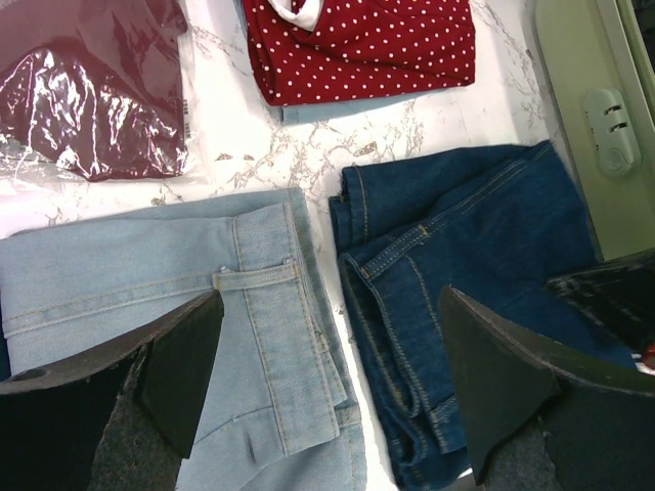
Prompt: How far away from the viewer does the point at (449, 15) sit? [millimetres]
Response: The depth is 347 millimetres.

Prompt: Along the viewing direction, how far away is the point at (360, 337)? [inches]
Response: Approximately 12.5 inches.

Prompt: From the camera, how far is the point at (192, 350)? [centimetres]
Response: Depth: 11.8 centimetres.

